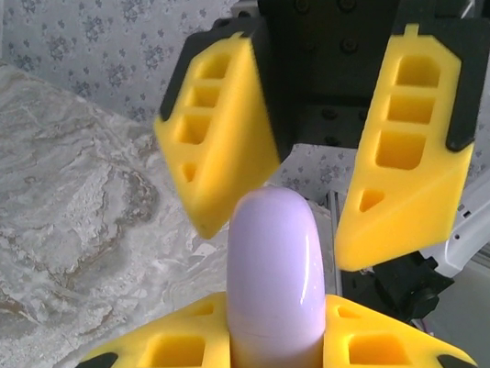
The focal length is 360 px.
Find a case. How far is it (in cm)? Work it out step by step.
Pixel: (275, 302)
Endpoints: (227, 293), (325, 293)
Size in pixels = 325 - 227 = 98 px
Real size ~ 1.9 cm
Depth = focal length * real size / size in pixels = 360 * 1.9 / 98 = 7.0 cm
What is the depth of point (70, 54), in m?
0.680
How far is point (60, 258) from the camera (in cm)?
38.2
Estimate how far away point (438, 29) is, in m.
0.098
